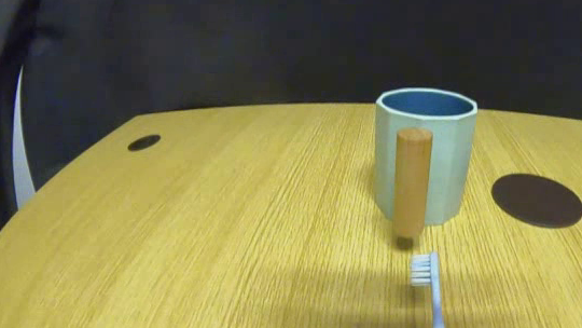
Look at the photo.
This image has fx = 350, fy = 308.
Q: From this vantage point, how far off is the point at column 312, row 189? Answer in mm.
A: Maybe 329mm.
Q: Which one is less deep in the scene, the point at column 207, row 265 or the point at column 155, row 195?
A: Going with the point at column 207, row 265.
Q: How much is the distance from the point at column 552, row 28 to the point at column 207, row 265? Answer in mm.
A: approx 527mm
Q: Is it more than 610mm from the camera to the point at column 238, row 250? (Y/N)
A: N
